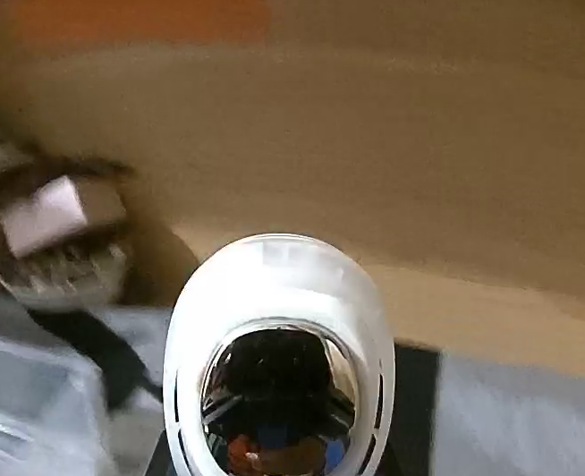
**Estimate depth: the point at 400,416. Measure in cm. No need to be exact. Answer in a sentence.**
The point at 400,416 has a depth from the camera of 32 centimetres.

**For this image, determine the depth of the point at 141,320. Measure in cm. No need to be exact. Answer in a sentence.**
The scene depth at the point at 141,320 is 38 centimetres.

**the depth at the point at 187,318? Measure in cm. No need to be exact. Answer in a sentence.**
The point at 187,318 sits 10 centimetres from the camera.

